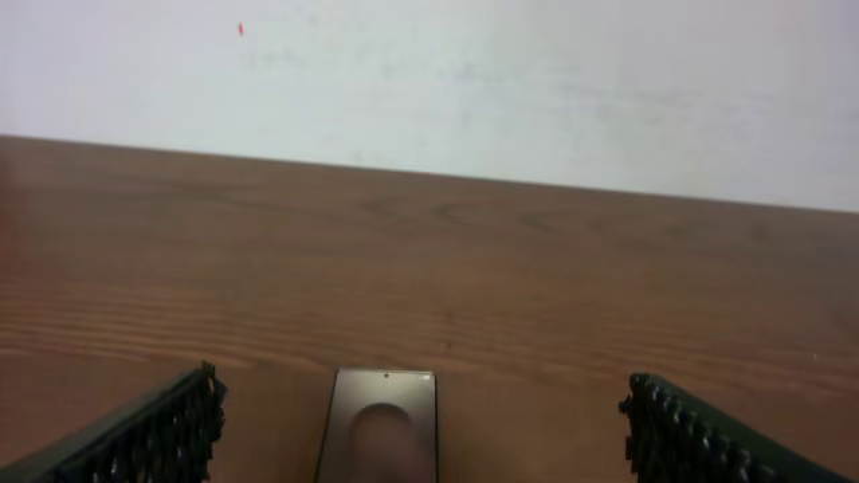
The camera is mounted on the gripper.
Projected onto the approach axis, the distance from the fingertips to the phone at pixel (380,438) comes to 13.3 cm.
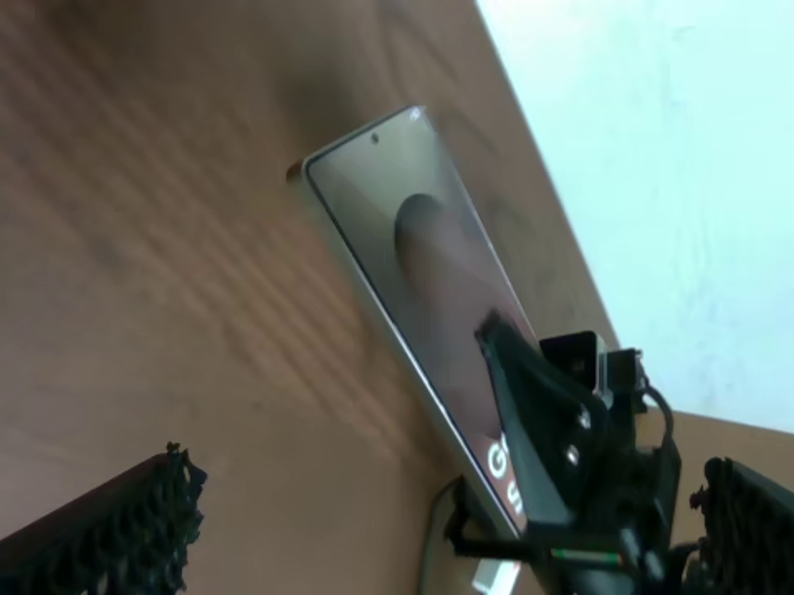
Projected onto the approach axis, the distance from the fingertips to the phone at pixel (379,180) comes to 11.8 cm.
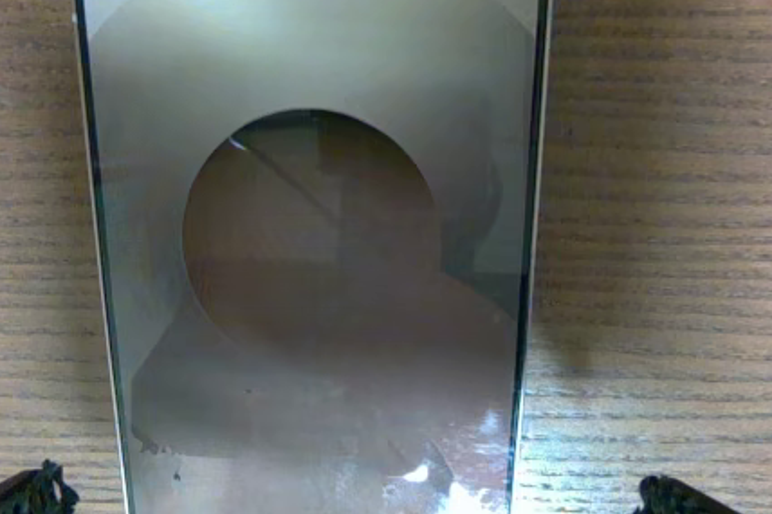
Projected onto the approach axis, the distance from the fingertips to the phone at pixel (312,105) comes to 3.8 cm.
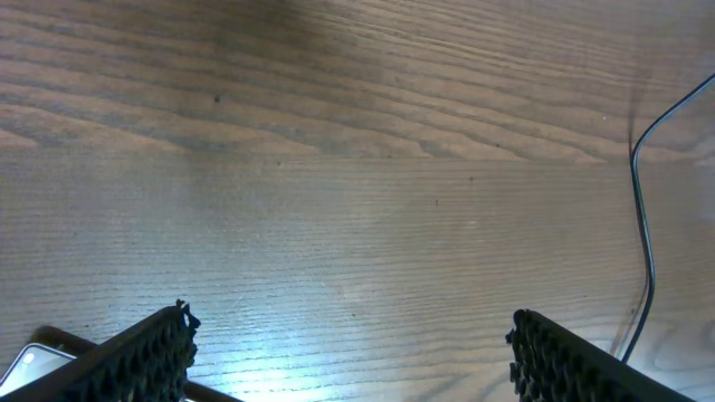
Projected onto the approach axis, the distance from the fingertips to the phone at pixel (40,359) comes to 7.0 cm.
